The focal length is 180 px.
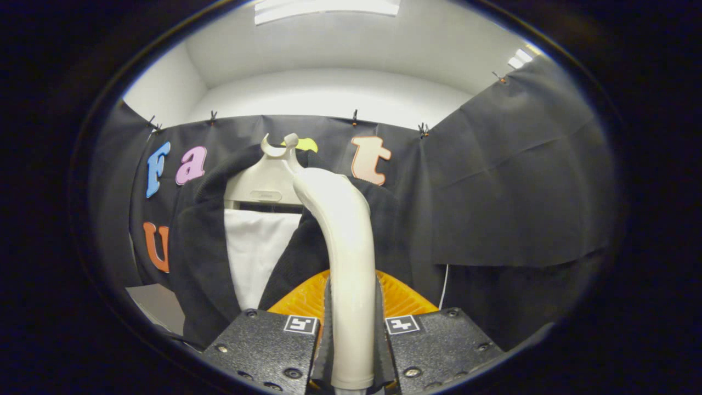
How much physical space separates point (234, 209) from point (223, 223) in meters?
0.029

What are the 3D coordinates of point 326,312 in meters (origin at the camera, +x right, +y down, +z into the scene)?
(-0.016, 0.070, 0.077)

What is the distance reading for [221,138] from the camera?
601 millimetres

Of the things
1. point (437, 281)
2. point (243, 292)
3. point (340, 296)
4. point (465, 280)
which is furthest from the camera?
point (437, 281)

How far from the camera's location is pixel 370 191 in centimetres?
25.2

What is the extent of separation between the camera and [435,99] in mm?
1024

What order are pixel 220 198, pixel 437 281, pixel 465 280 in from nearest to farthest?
pixel 220 198 → pixel 465 280 → pixel 437 281

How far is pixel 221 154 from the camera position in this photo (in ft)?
1.941

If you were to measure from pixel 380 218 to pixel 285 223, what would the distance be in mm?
121

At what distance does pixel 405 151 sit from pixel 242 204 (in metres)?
0.821

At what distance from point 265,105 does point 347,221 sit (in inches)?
41.90

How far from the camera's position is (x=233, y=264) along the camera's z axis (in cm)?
16.7

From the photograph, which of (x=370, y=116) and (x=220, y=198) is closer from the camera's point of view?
(x=220, y=198)

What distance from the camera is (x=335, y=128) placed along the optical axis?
80.3cm

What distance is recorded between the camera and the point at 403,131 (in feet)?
2.888

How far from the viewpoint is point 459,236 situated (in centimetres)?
54.4

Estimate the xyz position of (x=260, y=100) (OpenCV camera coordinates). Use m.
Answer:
(-0.589, -0.701, 0.792)

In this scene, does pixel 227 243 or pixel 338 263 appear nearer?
pixel 338 263

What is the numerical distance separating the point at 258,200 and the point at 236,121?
0.776 metres

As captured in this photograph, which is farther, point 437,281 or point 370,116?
point 370,116

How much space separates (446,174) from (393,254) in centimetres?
59.4

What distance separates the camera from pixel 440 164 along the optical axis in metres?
0.707

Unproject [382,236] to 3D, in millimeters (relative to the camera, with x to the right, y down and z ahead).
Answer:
(34, 54, 220)
